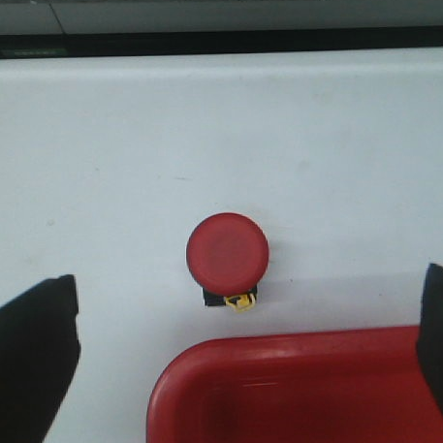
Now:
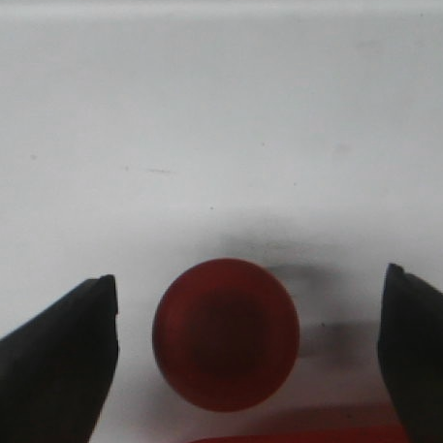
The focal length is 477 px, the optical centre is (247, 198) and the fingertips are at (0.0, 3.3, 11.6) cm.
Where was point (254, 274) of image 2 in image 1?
[243, 219]
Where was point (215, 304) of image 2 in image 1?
[221, 233]
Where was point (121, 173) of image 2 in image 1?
[156, 180]
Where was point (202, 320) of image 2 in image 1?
[214, 240]
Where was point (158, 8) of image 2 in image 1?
[181, 72]
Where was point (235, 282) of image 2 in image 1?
[232, 223]
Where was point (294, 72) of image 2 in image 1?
[272, 114]
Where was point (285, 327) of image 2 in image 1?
[260, 247]
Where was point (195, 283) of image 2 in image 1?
[209, 224]
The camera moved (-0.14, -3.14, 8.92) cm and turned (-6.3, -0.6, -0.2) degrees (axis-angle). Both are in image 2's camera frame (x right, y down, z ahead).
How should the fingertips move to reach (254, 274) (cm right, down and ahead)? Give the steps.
In image 1: (243, 219)
Lens distortion: small
With the camera's turn undone = (243, 219) rotated by (6.3, 0.6, 0.2) degrees = (248, 166)
Shift in y = 166 - 274 = -108 px
Pixels from centre = 166 - 198 = -32 px
Depth = (focal length × move down - pixels from centre × move ahead) / shift = (477 × (-3.14) - (-32) × 8.92) / (-108) = (-1497.78 - (-285.44)) / (-108) = -1212.34 / (-108) = 11.2 cm
Right of the camera = (x - centre x) × depth / focal length = (254 - 247) × 11.2 / 477 = 0.2 cm
Down from the camera = (y - centre y) × depth / focal length = (274 - 198) × 11.2 / 477 = 1.8 cm
From the fingertips = (right, down, depth) - fingertips = (0.2, 1.8, 11.2) - (0.0, 3.3, 11.6) = (0.2, -1.5, -0.4) cm
If I closed now, would that point be between the fingertips? maybe
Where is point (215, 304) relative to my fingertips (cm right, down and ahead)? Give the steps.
In image 1: (221, 233)
Lens distortion: small
With the camera's turn undone = (221, 233) rotated by (6.3, 0.6, 0.2) degrees = (226, 180)
Shift in y = 180 - 304 = -124 px
Pixels from centre = 180 - 198 = -18 px
Depth = (focal length × move down - pixels from centre × move ahead) / shift = (477 × (-3.14) - (-18) × 8.92) / (-124) = (-1497.78 - (-160.56)) / (-124) = -1337.22 / (-124) = 10.8 cm
Right of the camera = (x - centre x) × depth / focal length = (215 - 247) × 10.8 / 477 = -0.7 cm
Down from the camera = (y - centre y) × depth / focal length = (304 - 198) × 10.8 / 477 = 2.4 cm
From the fingertips = (right, down, depth) - fingertips = (-0.7, 2.4, 10.8) - (0.0, 3.3, 11.6) = (-0.7, -0.9, -0.8) cm
If I closed now, would that point be between the fingertips? maybe
